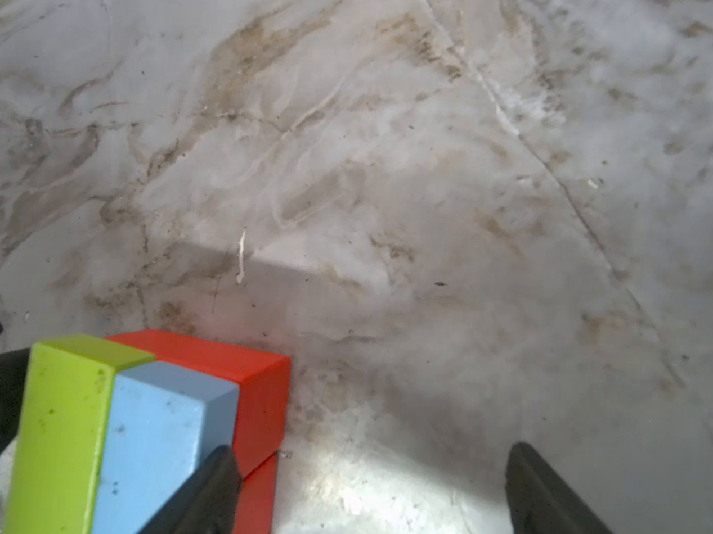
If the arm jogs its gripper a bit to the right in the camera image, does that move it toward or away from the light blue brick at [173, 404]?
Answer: away from
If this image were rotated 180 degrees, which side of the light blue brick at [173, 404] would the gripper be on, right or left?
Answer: left
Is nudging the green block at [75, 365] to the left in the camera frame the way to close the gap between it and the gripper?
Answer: no
